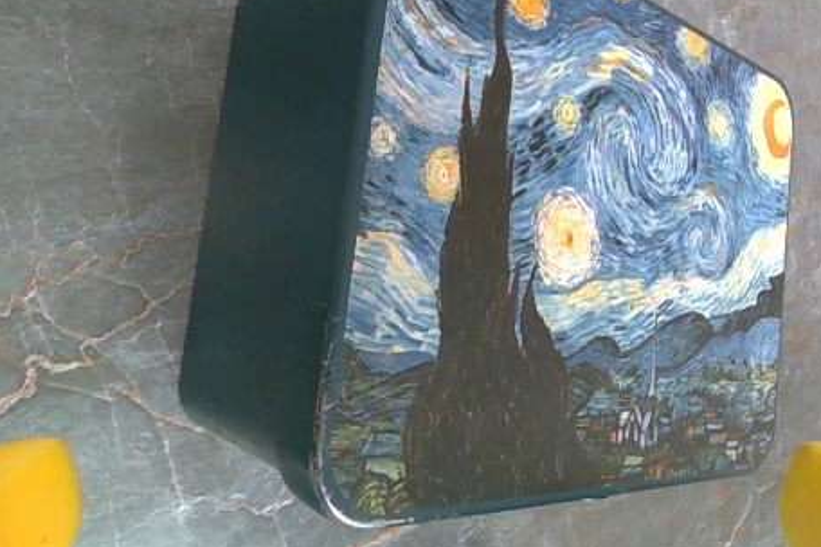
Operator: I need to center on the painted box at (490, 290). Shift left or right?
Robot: Right!
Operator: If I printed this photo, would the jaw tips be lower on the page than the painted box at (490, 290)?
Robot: Yes.
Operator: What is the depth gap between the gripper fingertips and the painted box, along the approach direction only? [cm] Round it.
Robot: Approx. 6 centimetres.
